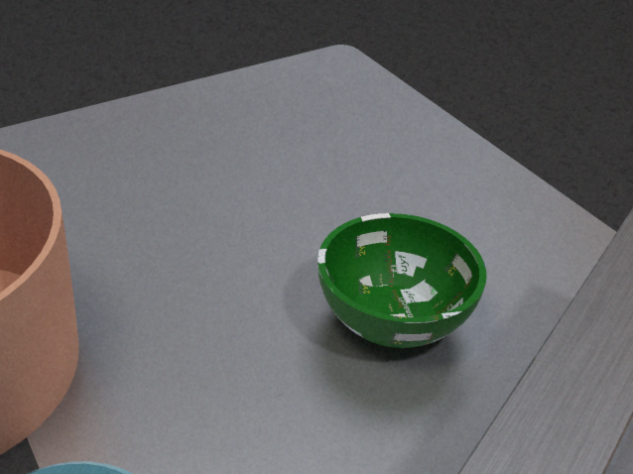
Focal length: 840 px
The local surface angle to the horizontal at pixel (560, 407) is 0°.
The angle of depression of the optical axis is 39°.
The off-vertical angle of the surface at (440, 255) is 22°.
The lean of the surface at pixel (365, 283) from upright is 45°.
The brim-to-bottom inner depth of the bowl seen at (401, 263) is 0.035 m.
